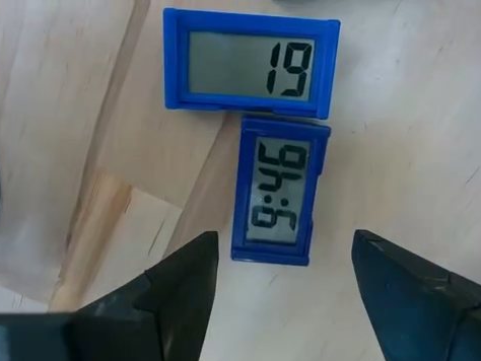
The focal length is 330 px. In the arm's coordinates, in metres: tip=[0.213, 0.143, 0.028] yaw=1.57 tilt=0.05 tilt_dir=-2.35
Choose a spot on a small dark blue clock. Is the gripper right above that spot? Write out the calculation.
Small dark blue clock: at (282, 147)
Where the gripper would land: (284, 209)
Gap right in the image ≈ -0.002 m
Gap up in the image ≈ 0.027 m
Image right, in the arm's axes = (cos(yaw), sin(yaw)) = (cos(1.57), sin(1.57)) = (0.001, 1.000)
Image up, in the arm's axes = (-sin(yaw), cos(yaw)) = (-1.000, 0.001)
Move = gap right × image right + gap up × image up = -0.002 × (0.001, 1.000) + 0.027 × (-1.000, 0.001) = (-0.027, -0.002) m
Goal = tip + move = (0.213, 0.143) + (-0.027, -0.002) = (0.186, 0.141) m
Distance to move = √((-0.027)² + (-0.002)²) = 0.027 m
Lined up (within 0.02 m)? 0.027 ≥ 0.02, so no
